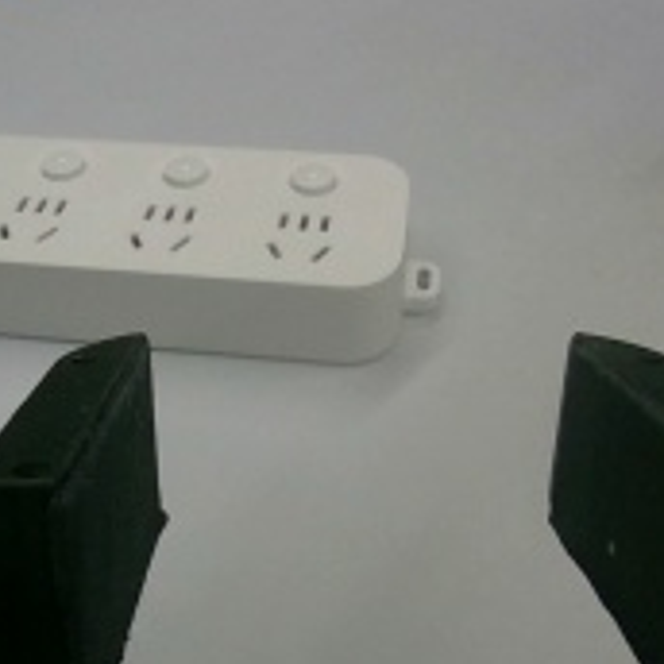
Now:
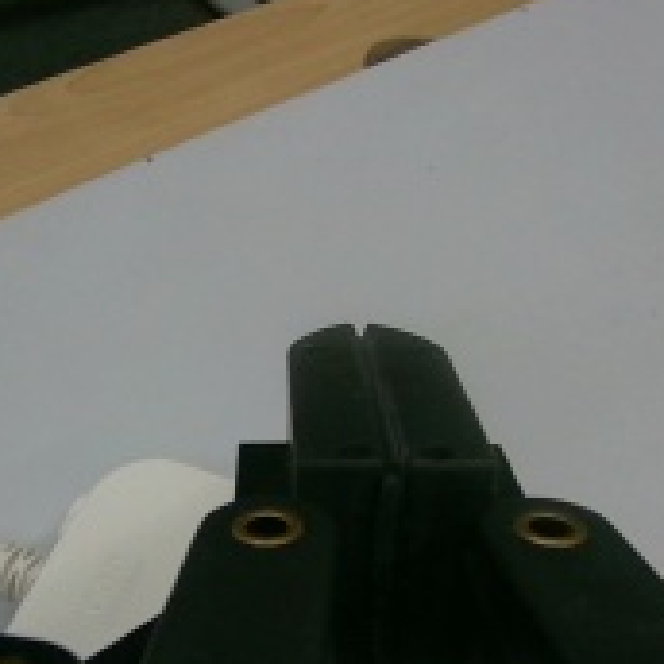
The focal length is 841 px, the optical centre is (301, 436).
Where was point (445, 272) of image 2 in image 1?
[104, 62]
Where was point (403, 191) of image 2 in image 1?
[78, 25]
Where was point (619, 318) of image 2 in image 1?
[223, 68]
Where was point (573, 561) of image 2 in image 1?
on the gripper
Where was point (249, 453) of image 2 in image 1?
on the gripper
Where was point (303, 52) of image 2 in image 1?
out of view
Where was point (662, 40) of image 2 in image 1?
out of view
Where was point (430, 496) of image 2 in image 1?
on the gripper
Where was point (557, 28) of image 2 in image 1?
out of view
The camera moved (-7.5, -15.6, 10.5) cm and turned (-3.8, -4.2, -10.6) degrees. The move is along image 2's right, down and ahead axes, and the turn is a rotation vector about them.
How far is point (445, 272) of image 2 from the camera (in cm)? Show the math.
In image 1: (104, 62)
Lens distortion: small
With the camera's turn undone = (104, 62) rotated by (3.8, 4.2, 10.6) degrees = (241, -27)
Disparity in y = -27 - 272 = -299 px
Pixels from centre = -27 - 436 = -463 px
Depth = (focal length * move down - pixels from centre * move ahead) / disparity = (841 * (-15.6) - (-463) * 10.5) / (-299) = (-13119.6 - (-4861.5)) / (-299) = -8258.1 / (-299) = 27.6 cm
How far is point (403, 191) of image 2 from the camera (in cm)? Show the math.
In image 1: (78, 25)
Lens distortion: small
With the camera's turn undone = (78, 25) rotated by (3.8, 4.2, 10.6) degrees = (221, -70)
Disparity in y = -70 - 191 = -261 px
Pixels from centre = -70 - 436 = -506 px
Depth = (focal length * move down - pixels from centre * move ahead) / disparity = (841 * (-15.6) - (-506) * 10.5) / (-261) = (-13119.6 - (-5313)) / (-261) = -7806.6 / (-261) = 29.9 cm
